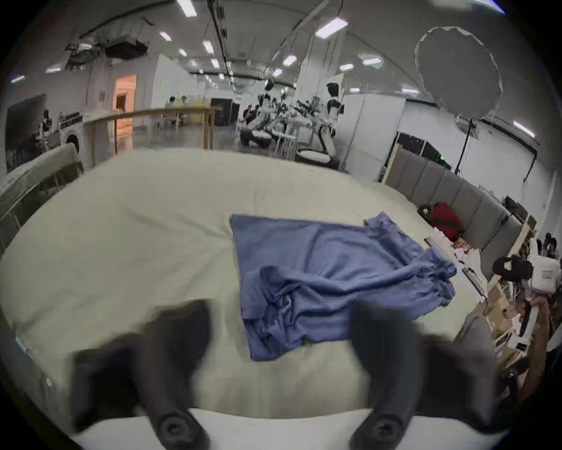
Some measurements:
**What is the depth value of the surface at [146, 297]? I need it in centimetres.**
17.8 centimetres.

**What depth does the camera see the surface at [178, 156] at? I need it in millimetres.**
738 millimetres.

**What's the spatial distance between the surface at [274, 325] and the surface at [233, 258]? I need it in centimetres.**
14.2 centimetres.

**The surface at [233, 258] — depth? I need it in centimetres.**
29.0 centimetres.

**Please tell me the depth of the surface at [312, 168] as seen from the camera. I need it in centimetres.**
103.3 centimetres.

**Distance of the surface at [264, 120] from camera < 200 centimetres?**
No.

